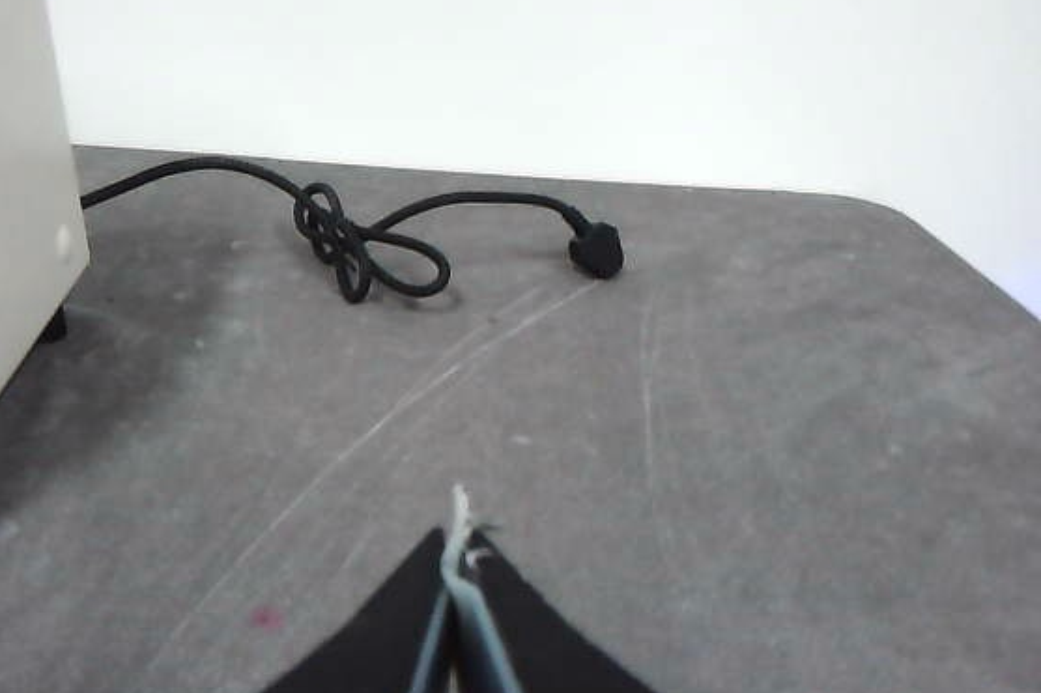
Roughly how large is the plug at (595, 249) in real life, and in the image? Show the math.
Real size ~ 3.5 cm
Opposite edges: (588, 227), (605, 278)
Apparent size = sqrt((605 - 588)**2 + (278 - 227)**2) = 54 px
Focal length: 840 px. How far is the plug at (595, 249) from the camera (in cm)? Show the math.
Depth = focal length * real size / apparent size = 840 * 3.5 / 54 = 54.4 cm
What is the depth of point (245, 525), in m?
0.330
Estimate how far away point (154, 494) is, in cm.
34.2
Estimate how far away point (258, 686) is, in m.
0.269
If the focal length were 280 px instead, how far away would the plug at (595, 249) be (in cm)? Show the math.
Depth = focal length * real size / apparent size = 280 * 3.5 / 54 = 18.1 cm
